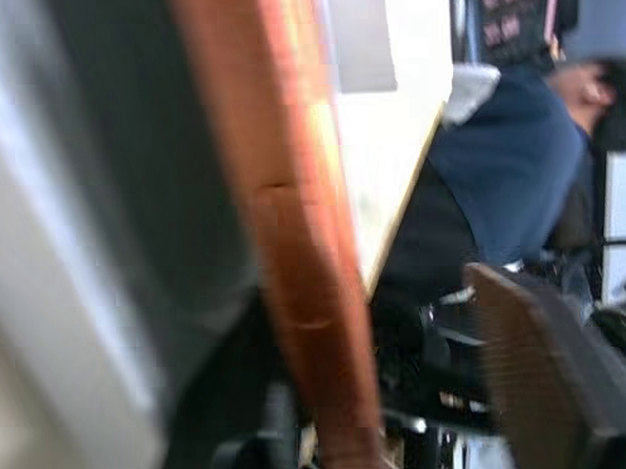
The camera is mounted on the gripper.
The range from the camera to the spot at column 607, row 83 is 94.1 centimeters.
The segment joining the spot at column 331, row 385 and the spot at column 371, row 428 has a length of 1.3 centimeters.
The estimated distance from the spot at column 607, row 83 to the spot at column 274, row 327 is 109.0 centimeters.
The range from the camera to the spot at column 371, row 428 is 7.6 centimeters.
